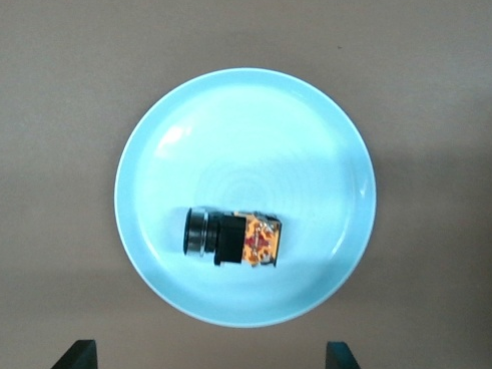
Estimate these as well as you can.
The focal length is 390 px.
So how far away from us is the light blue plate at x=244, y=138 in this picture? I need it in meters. 0.285 meters
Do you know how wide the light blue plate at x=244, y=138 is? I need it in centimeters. 18.6 centimeters
